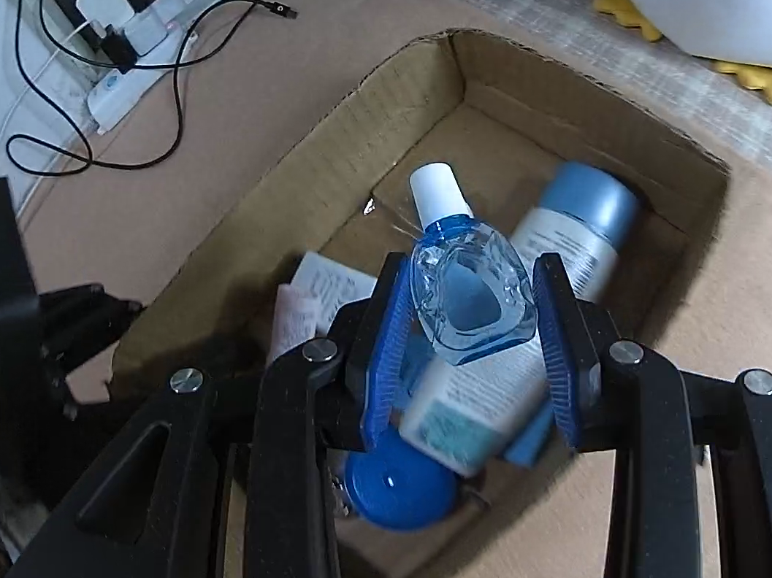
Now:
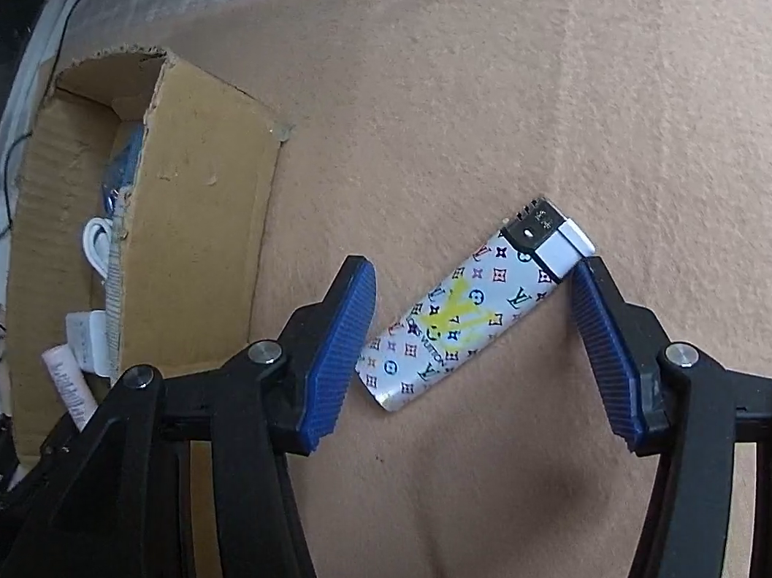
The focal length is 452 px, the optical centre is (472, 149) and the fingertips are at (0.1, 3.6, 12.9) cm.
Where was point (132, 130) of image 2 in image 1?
[487, 125]
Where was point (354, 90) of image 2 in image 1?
[748, 249]
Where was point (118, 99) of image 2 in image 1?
[491, 89]
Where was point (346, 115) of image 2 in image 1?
[740, 264]
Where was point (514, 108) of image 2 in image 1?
out of view
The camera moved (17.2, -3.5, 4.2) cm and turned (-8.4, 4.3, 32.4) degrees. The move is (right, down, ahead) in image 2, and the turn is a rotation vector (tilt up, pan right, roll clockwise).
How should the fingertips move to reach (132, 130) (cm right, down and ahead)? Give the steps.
Match in image 1: (487, 125)
Lens distortion: too large to triangulate
Estimated depth ~ 21.1 cm
Right of the camera ~ -20.1 cm
Down from the camera ~ -1.1 cm
Offset = (right, down, depth) - fingertips = (-20.1, -1.1, 21.1) - (0.1, 3.6, 12.9) = (-20.2, -4.7, 8.2) cm
Between the fingers? no
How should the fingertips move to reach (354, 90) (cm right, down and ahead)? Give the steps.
Match in image 1: (748, 249)
Lens distortion: too large to triangulate
Estimated depth ~ 16.9 cm
Right of the camera = (x - centre x) * depth / focal length = (354 - 472) * 16.9 / 452 = -4.4 cm
Down from the camera = (y - centre y) * depth / focal length = (90 - 149) * 16.9 / 452 = -2.2 cm
Offset = (right, down, depth) - fingertips = (-4.4, -2.2, 16.9) - (0.1, 3.6, 12.9) = (-4.5, -5.8, 4.0) cm
Between the fingers? no
